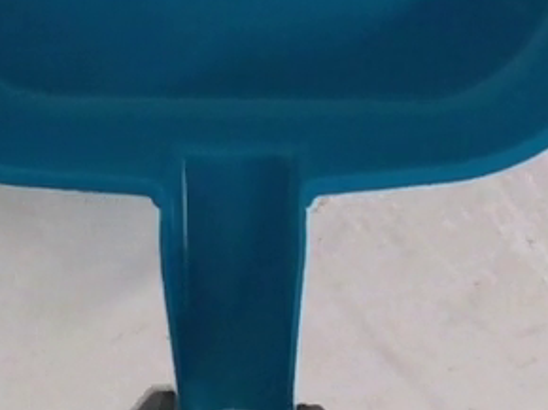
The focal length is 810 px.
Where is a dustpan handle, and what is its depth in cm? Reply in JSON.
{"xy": [233, 214], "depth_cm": 12.3}
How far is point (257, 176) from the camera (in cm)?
12.1
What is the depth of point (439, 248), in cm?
18.3
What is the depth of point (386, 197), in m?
0.174
